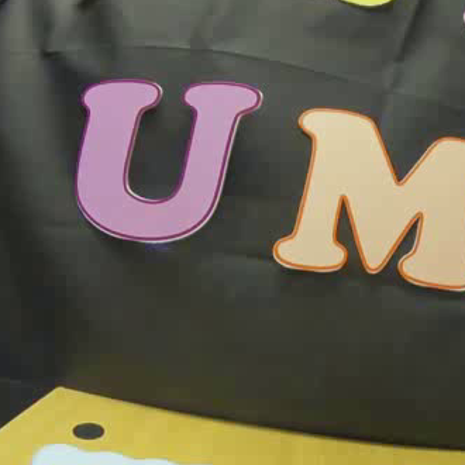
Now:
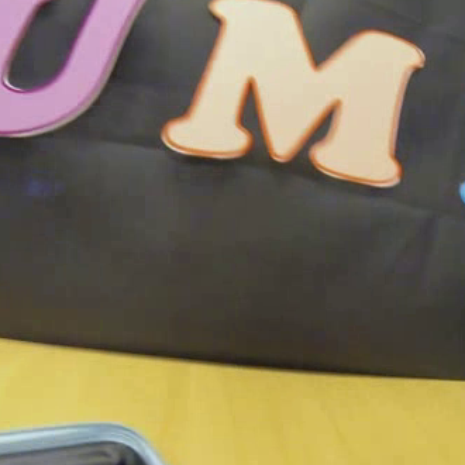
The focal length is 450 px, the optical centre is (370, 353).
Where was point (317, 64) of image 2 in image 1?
[399, 177]
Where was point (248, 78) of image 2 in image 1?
[341, 195]
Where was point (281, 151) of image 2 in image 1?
[373, 264]
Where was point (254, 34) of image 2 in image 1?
[341, 150]
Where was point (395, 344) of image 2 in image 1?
out of view
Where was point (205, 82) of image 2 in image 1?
[304, 201]
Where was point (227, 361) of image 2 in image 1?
[329, 433]
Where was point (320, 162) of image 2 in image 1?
[407, 273]
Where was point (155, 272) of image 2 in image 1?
[269, 360]
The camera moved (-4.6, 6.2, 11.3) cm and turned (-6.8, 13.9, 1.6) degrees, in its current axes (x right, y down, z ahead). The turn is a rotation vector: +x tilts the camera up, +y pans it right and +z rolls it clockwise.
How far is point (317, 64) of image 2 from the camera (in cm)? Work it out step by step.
Match in image 1: (399, 177)
Lens distortion: too large to triangulate
Depth by eye ≈ 49.4 cm
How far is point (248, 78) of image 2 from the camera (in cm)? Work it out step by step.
Match in image 1: (341, 195)
Lens distortion: too large to triangulate
Depth by eye ≈ 46.9 cm
